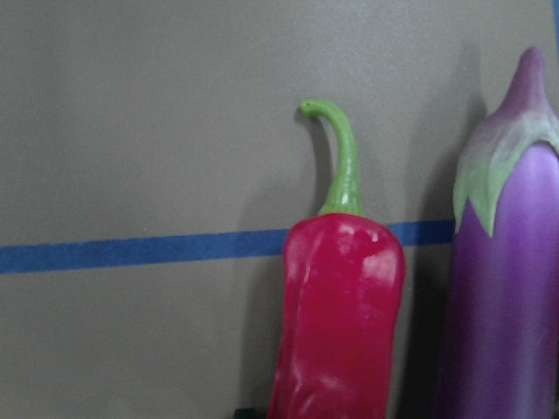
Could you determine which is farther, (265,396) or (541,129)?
(265,396)

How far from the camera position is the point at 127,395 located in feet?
0.49

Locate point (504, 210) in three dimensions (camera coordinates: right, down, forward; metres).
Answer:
(0.075, 0.000, 0.135)

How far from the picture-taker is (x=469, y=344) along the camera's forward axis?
139 millimetres

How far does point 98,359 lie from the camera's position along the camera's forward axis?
14.9cm

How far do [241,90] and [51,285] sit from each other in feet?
0.33

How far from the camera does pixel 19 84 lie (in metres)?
0.15

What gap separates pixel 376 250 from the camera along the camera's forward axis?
0.426 feet

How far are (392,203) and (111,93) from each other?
0.387ft

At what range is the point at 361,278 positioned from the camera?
0.419 feet

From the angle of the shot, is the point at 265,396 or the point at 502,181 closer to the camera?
the point at 502,181

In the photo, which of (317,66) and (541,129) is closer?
(541,129)

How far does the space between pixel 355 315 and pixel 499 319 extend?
0.05 meters

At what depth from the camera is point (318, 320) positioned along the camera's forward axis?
0.413 feet

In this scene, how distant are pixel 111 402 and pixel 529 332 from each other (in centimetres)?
14.9

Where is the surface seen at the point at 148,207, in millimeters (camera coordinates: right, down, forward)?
(-49, -1, 153)

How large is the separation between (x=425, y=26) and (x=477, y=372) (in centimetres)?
13.7

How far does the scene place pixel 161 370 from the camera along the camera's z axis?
152 millimetres

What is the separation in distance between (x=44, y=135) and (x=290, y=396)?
126mm

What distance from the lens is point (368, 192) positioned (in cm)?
16.5

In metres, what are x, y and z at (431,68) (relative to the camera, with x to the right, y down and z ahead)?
(0.064, -0.060, 0.171)
